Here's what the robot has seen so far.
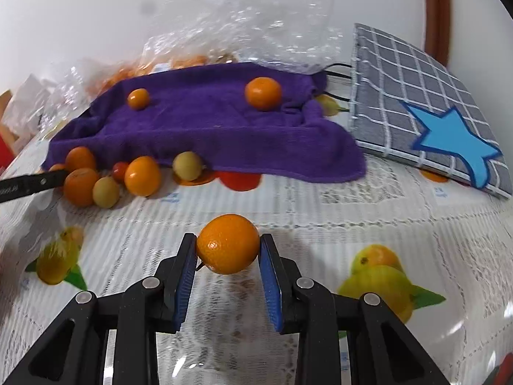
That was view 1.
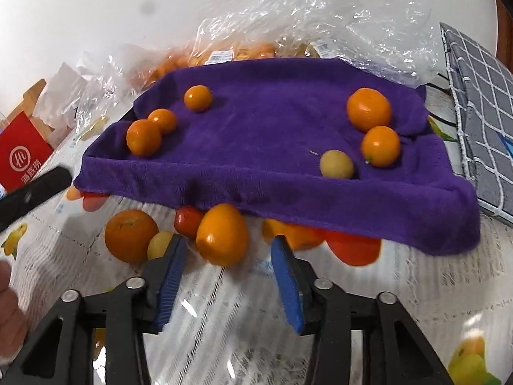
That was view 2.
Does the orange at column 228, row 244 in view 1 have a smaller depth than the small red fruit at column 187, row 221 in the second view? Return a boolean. True
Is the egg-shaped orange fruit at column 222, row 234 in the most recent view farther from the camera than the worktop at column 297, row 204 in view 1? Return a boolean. False
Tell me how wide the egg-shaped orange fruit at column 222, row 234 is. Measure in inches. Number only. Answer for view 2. 1.2
